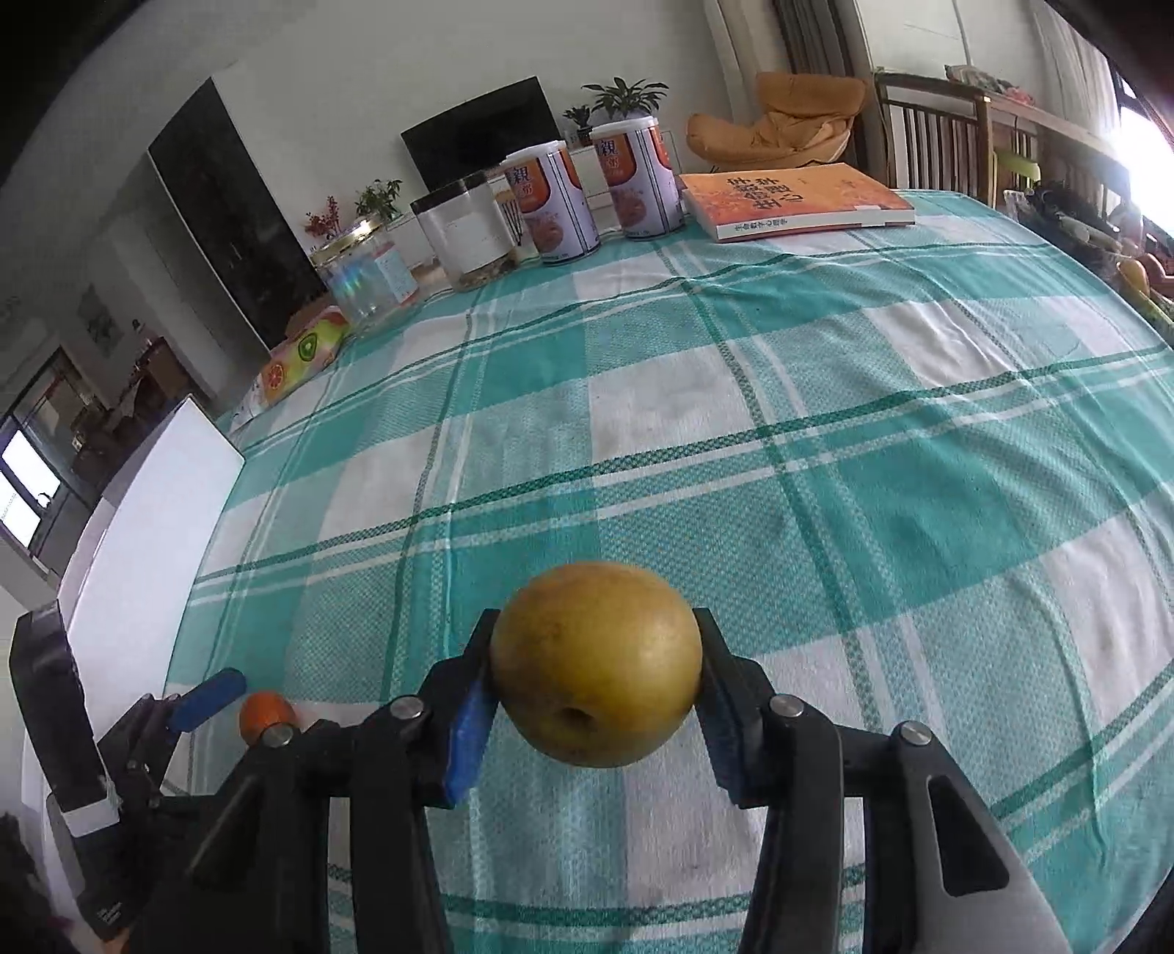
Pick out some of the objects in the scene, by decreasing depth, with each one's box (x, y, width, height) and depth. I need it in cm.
green potted plant: [355, 179, 47, 45]; 207.8 cm
black television: [401, 77, 160, 114]; 189.8 cm
colorful snack bag: [229, 305, 122, 127]; 42.1 cm
clear jar with label: [310, 214, 109, 108]; 38.6 cm
clear jar with label: [411, 172, 105, 119]; 37.9 cm
cylindrical food canister: [503, 141, 96, 123]; 32.4 cm
cylindrical food canister: [591, 116, 93, 122]; 32.3 cm
orange book: [680, 164, 235, 78]; 32.2 cm

